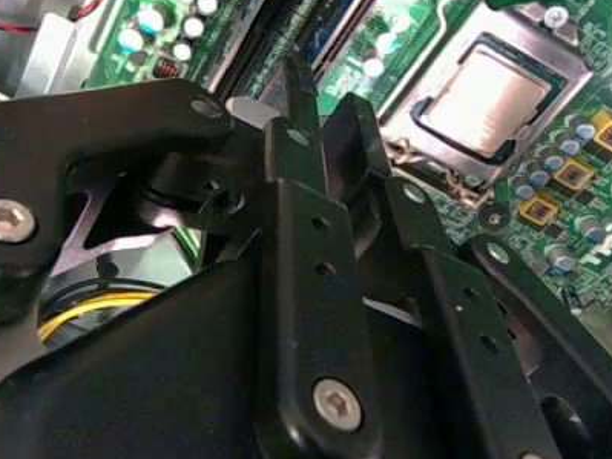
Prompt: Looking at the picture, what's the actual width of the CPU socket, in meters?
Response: 0.063m.

